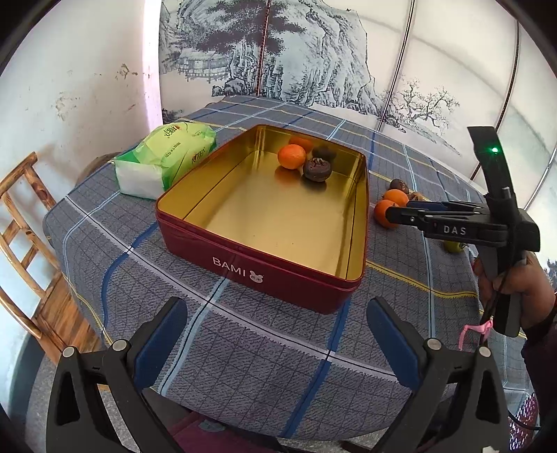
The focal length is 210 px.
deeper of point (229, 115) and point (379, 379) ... point (229, 115)
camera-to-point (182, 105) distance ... 78.3cm
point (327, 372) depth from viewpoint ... 13.7cm
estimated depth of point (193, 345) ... 13.9cm
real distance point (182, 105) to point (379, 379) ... 109.8cm
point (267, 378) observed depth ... 13.1cm
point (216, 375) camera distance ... 12.8cm
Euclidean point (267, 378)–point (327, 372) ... 4.6cm
